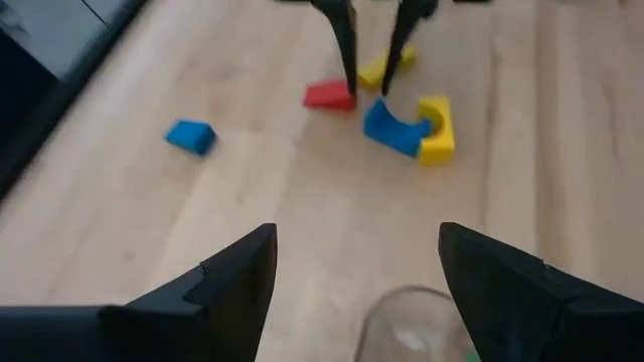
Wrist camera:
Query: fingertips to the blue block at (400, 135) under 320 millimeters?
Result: yes
